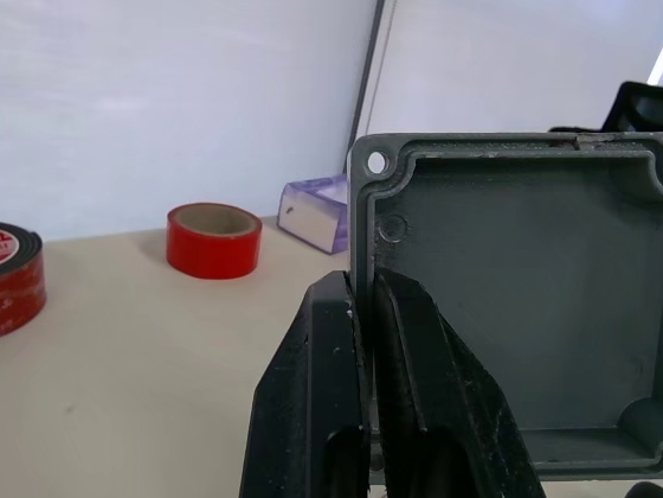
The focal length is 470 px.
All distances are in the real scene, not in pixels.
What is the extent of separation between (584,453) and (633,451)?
0.43 inches

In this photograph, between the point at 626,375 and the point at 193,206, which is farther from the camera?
the point at 193,206

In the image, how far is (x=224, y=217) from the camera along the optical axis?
524mm

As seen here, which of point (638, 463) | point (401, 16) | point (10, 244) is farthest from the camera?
point (401, 16)

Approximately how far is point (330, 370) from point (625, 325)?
8.5cm

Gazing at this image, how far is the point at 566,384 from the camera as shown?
11.3cm

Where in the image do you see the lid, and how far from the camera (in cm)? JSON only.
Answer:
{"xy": [527, 320], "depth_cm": 11.2}

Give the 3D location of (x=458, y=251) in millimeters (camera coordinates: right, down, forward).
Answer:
(29, 1, 109)

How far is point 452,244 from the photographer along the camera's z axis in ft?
0.356

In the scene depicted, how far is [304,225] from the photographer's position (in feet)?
1.953

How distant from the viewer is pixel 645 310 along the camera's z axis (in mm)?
112

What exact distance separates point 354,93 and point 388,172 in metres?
0.921

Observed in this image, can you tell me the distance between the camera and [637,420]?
0.362 ft

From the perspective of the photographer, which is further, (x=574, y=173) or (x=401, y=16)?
(x=401, y=16)

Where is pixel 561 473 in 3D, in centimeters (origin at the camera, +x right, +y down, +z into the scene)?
(5.1, 4.9, 10.3)

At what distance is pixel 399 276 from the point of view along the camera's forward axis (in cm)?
8.7

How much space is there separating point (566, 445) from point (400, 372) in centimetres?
6.8

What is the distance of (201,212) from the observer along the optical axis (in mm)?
517
